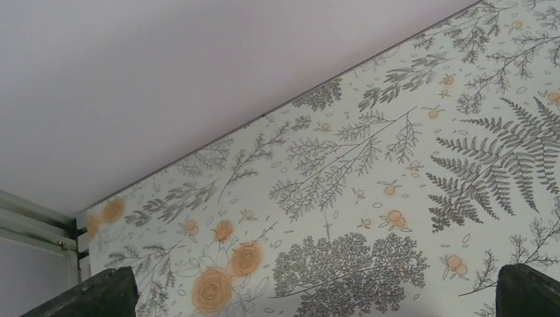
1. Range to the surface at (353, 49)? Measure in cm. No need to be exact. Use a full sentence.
The camera is separated from the surface at (353, 49) by 41 cm.
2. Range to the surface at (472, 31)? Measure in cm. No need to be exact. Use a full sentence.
The camera is separated from the surface at (472, 31) by 39 cm.
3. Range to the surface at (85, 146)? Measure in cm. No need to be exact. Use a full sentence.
The camera is separated from the surface at (85, 146) by 40 cm.
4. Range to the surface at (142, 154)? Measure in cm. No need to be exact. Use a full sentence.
The camera is separated from the surface at (142, 154) by 43 cm.
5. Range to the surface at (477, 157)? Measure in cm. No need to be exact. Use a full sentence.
The camera is separated from the surface at (477, 157) by 33 cm.
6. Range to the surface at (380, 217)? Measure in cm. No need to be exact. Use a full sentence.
The camera is separated from the surface at (380, 217) by 33 cm.
